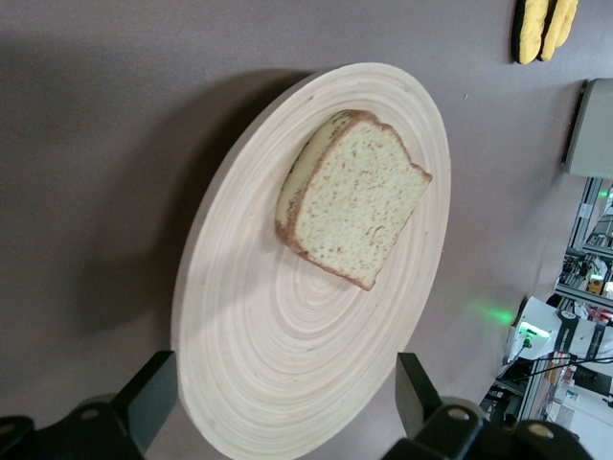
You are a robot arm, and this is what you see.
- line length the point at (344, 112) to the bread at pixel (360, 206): 6.8 cm.
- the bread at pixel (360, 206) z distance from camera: 26.7 cm.
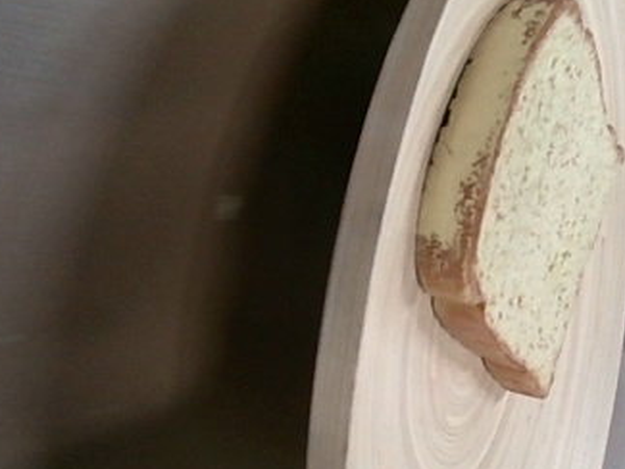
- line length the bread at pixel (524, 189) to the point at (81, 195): 10.8 cm.
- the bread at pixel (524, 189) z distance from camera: 18.8 cm.
